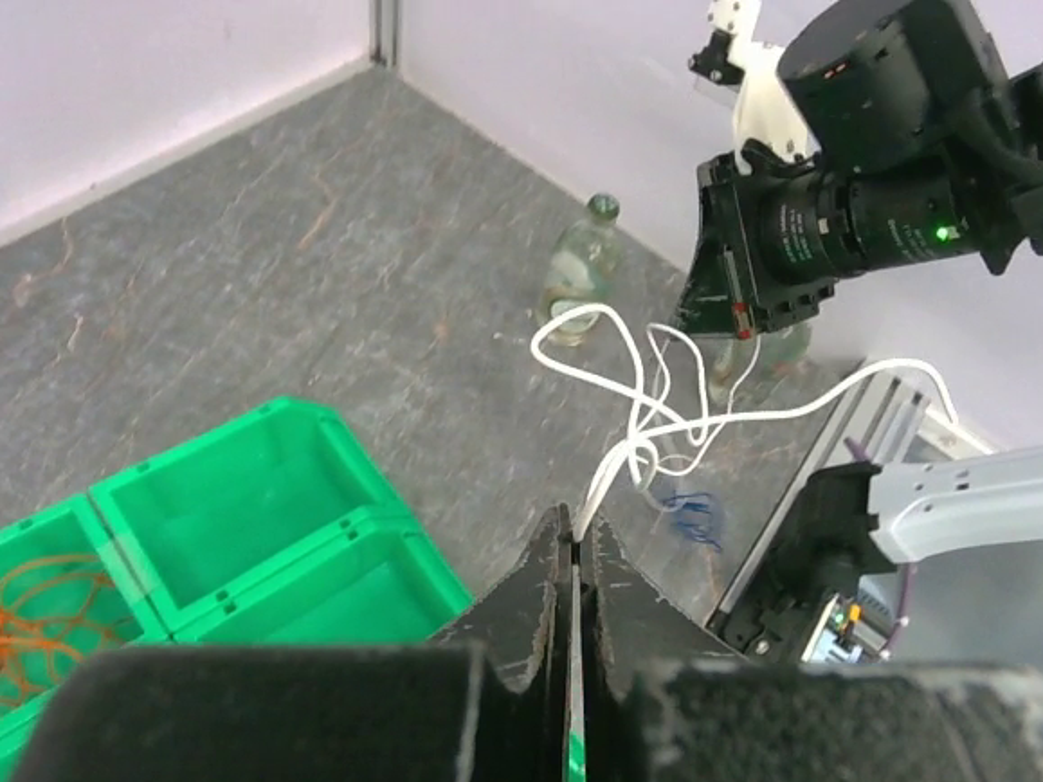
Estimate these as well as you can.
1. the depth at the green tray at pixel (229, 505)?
Close to 56.0 centimetres.
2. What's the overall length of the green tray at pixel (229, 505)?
It measures roughly 17.8 centimetres.
